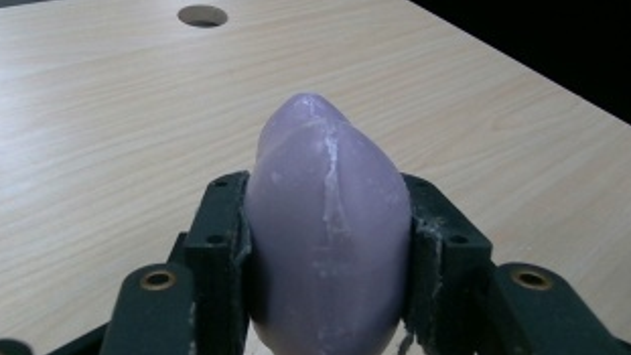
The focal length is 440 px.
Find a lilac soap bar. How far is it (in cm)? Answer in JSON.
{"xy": [327, 201], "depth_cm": 7.1}
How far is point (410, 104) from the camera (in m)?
0.385
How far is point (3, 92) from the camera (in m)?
0.325
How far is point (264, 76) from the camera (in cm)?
38.8
